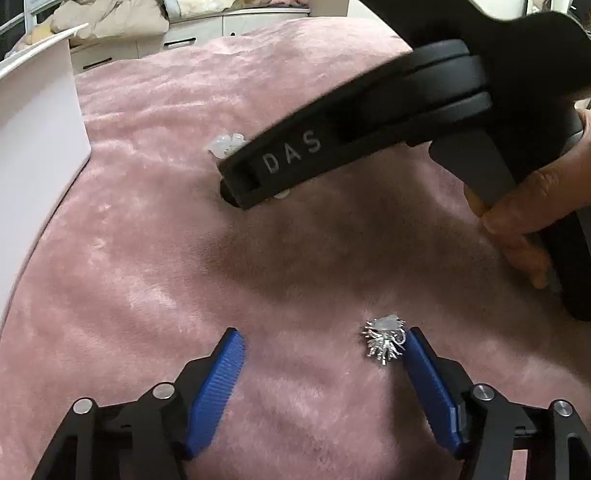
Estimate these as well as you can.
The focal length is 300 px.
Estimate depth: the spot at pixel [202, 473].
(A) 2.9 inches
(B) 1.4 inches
(A) 2.9 inches
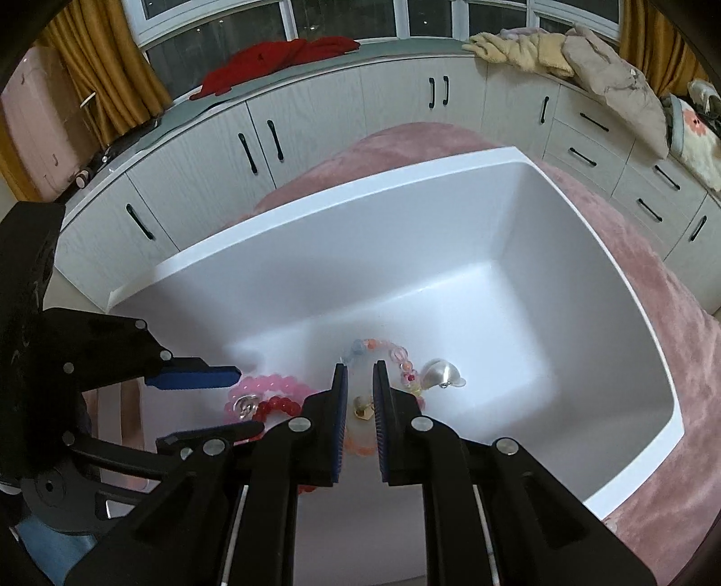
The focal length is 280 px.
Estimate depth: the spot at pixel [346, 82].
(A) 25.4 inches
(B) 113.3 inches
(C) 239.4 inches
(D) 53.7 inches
(A) 25.4 inches
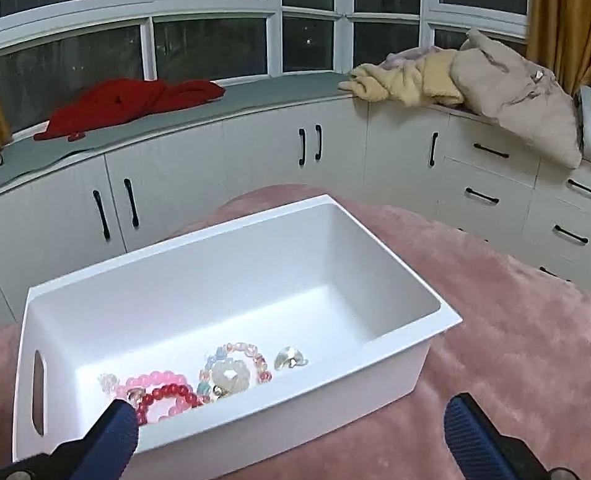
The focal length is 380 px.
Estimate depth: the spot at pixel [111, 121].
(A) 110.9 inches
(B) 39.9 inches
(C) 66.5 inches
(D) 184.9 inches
(B) 39.9 inches
